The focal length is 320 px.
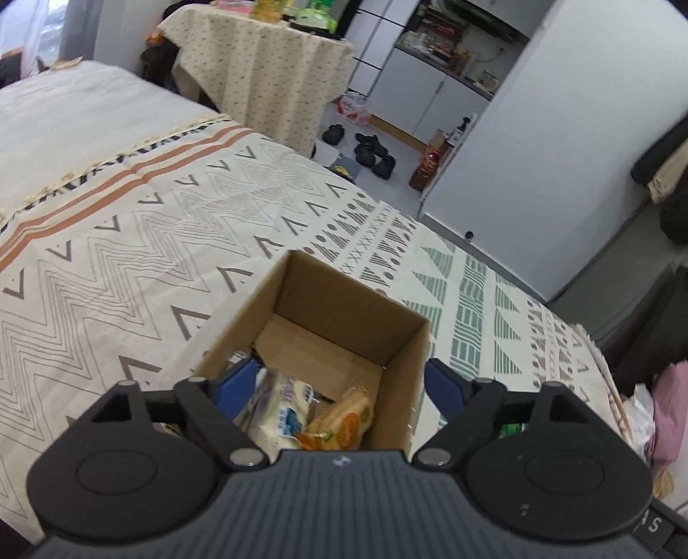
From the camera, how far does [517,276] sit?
1581 millimetres

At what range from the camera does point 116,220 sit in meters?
0.346

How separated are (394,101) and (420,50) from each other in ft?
1.707

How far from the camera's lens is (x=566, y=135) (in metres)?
1.072

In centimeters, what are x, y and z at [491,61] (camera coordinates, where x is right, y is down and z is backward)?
(134.0, -200.6, -209.1)

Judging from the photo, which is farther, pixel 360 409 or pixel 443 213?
pixel 443 213

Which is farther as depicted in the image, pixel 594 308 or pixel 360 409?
pixel 594 308

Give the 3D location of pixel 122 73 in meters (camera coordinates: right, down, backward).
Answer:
(-0.659, -0.642, -0.628)

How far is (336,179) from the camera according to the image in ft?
2.081

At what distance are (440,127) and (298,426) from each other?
261.7 centimetres

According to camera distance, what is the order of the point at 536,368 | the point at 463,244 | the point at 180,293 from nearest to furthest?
the point at 180,293
the point at 536,368
the point at 463,244

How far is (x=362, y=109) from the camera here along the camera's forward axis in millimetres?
2225

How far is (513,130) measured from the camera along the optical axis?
119.5cm

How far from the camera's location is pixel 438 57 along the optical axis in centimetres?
204.9

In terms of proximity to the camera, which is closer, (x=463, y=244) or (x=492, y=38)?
(x=463, y=244)

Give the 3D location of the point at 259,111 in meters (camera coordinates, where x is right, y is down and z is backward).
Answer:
(-0.215, -0.466, -0.740)

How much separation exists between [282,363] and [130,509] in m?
0.277

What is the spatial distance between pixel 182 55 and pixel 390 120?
217.1 centimetres

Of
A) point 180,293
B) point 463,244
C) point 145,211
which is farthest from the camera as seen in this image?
point 463,244

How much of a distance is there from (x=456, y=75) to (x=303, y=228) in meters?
2.392

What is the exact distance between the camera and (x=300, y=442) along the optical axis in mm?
214

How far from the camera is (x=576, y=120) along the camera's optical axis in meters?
1.004

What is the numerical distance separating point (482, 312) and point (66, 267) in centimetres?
63.2
